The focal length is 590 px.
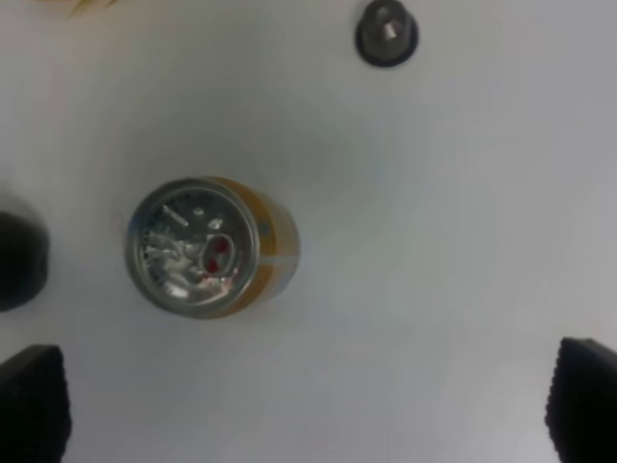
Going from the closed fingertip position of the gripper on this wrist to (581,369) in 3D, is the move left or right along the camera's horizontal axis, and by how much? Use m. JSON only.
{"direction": "right", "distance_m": 0.049}

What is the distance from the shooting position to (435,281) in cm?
32.1

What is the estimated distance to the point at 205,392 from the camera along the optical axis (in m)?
0.334

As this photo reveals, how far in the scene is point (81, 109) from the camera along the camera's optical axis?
1.160 ft

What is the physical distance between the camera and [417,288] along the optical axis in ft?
1.056

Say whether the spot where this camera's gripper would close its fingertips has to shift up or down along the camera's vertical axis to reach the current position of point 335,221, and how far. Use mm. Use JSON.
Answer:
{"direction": "up", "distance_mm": 36}

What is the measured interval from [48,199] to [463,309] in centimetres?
24.9

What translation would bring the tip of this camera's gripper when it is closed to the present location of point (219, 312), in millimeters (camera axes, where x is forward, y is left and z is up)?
(126, 41, -4)

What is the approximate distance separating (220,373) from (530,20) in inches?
10.21

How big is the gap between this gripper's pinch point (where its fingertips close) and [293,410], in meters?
0.218

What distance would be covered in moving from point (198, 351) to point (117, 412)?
0.193 feet

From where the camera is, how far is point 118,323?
13.51 inches

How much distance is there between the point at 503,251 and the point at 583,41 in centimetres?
12.0

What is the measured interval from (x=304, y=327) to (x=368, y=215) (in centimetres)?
7.2

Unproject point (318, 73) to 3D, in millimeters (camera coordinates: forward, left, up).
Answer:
(336, -4, 91)

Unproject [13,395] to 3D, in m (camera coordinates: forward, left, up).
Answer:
(0.094, 0.047, -0.026)

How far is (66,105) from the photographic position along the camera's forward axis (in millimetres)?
355

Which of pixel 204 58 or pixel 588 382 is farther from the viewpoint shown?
pixel 204 58

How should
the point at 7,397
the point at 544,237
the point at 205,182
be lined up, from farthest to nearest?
the point at 544,237, the point at 205,182, the point at 7,397

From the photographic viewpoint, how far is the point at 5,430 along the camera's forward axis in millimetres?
93

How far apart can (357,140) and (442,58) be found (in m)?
0.065

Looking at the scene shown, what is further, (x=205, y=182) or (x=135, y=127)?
(x=135, y=127)

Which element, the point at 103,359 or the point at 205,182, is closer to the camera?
the point at 205,182

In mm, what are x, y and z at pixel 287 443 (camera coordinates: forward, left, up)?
(326, 13, -116)

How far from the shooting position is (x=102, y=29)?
13.97 inches

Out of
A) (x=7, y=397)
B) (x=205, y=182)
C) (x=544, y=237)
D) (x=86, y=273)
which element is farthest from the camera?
(x=86, y=273)

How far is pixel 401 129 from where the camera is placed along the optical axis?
32.8 cm
